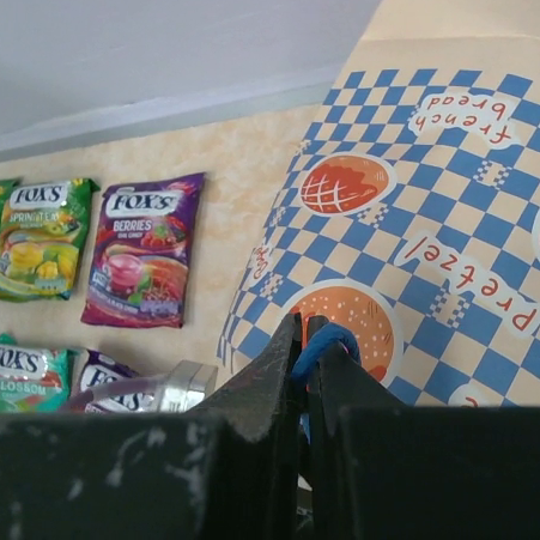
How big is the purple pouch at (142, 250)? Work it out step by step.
Actual size: about 15.5 cm
Endpoints: (131, 327), (152, 182)
Size in pixels = sqrt((152 - 131)^2 + (327 - 182)^2) = 147 px
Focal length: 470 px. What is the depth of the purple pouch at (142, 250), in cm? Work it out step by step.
Distance = focal length * actual size / size in pixels = 470 * 15.5 / 147 = 49.6 cm
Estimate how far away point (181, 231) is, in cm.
47.5
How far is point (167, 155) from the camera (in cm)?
53.1
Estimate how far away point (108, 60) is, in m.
0.485
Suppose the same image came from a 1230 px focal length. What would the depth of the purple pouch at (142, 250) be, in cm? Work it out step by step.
Distance = focal length * actual size / size in pixels = 1230 * 15.5 / 147 = 129.7 cm
